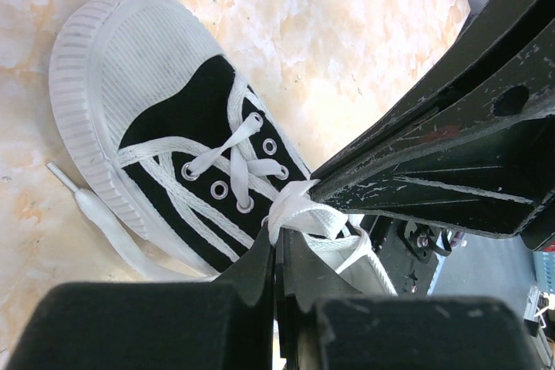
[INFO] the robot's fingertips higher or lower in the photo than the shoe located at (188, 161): Lower
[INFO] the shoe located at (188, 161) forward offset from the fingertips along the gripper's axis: 1.0 inches
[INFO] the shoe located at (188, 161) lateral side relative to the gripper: Left
